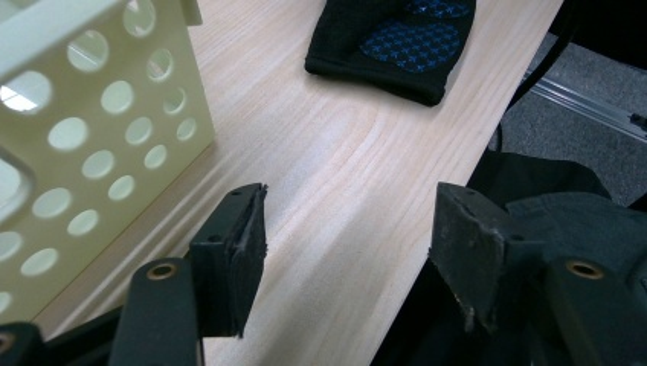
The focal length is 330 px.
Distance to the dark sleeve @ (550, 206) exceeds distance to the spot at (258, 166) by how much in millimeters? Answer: 93 mm
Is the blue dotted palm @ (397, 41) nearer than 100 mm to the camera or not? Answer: No
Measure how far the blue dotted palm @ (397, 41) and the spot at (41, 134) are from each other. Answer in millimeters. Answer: 155 mm
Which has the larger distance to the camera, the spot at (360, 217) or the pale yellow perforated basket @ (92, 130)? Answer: The spot at (360, 217)
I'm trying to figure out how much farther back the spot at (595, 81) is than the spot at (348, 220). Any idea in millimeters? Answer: 1111 mm
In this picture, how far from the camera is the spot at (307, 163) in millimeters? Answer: 145 mm
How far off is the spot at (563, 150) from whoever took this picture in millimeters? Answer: 1048 mm
